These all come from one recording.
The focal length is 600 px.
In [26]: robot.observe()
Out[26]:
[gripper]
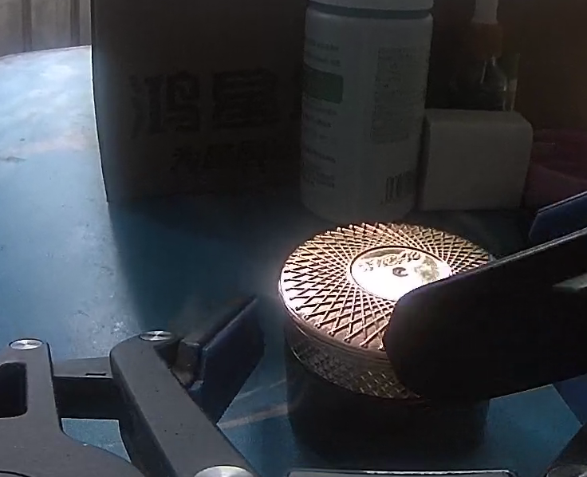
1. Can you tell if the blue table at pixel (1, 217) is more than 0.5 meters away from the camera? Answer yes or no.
No.
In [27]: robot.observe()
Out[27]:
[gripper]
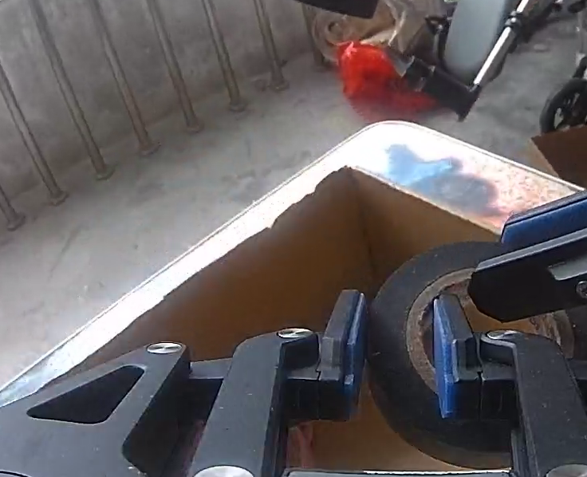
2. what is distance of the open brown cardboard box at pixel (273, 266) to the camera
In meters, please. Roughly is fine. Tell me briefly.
I'd estimate 0.33 meters.
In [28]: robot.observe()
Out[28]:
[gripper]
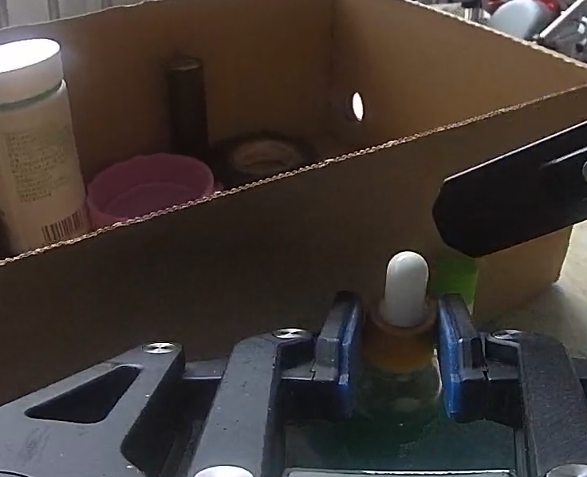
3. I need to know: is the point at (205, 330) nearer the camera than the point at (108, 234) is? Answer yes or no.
No.
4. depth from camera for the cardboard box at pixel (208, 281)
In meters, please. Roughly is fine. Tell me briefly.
It's 0.16 meters away.
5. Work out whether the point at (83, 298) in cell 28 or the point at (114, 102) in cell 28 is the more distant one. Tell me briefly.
The more distant is the point at (114, 102) in cell 28.
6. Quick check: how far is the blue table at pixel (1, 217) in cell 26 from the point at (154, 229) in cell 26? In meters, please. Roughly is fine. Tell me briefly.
Straight line: 0.07 meters.
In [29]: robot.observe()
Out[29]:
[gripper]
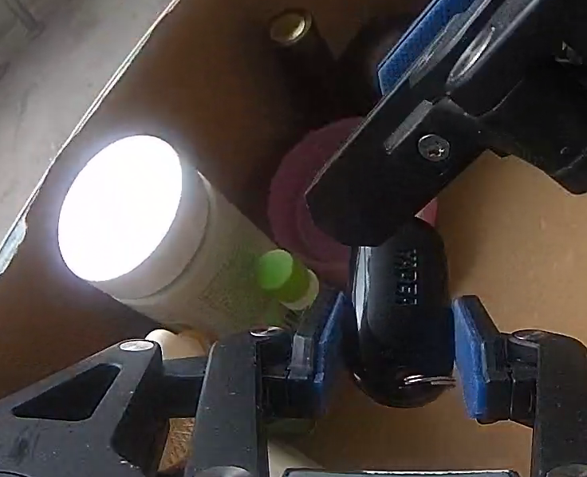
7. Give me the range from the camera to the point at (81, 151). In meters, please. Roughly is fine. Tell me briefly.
The depth is 0.20 meters.
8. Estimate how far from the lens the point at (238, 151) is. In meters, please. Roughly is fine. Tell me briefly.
0.25 meters.
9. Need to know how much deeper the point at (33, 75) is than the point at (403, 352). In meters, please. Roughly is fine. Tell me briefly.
1.16 meters more distance.
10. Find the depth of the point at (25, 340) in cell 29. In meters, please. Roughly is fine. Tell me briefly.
It's about 0.20 meters away.
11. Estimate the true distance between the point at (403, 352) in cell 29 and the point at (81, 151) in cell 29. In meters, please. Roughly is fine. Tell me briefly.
The distance is about 0.13 meters.
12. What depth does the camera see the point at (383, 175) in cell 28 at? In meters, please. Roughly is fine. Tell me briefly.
The camera is 0.17 meters from the point at (383, 175) in cell 28.
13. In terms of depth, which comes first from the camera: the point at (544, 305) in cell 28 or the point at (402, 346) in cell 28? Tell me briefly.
The point at (402, 346) in cell 28 is nearer the lens.
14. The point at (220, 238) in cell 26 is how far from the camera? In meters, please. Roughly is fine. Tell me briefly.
Roughly 0.22 meters from the viewpoint.
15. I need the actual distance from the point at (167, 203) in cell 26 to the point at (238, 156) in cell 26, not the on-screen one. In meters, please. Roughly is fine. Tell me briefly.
Roughly 0.04 meters.
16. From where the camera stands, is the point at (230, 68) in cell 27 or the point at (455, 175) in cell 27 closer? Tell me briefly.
Going with the point at (455, 175) in cell 27.
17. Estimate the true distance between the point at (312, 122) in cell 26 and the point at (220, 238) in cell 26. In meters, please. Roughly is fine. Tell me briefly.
approx 0.06 meters
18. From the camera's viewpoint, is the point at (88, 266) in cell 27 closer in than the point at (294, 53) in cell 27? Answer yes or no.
Yes.
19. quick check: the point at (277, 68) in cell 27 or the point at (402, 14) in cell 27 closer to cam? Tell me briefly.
I'd say the point at (402, 14) in cell 27.
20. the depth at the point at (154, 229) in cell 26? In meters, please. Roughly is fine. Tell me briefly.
I'd say 0.23 meters.
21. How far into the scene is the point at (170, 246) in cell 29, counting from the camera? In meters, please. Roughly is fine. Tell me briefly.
It's roughly 0.16 meters from the lens.
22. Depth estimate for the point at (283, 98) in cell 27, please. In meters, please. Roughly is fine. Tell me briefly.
It's 1.62 meters away.
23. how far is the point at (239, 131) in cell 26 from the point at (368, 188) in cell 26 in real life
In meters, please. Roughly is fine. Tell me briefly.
Looks like 0.07 meters.
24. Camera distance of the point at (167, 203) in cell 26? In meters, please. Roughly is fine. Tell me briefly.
Approximately 0.25 meters.
